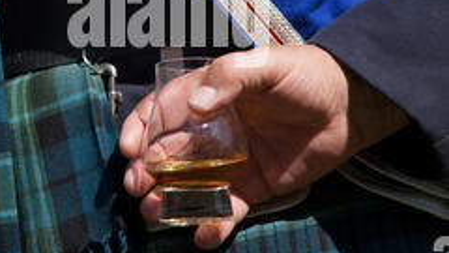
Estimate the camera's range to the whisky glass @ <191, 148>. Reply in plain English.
Somewhere near 1159 mm.
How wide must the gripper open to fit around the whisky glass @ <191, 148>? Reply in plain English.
About 70 mm, judging by the image.
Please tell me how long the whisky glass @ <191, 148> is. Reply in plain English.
It's 112 mm long.
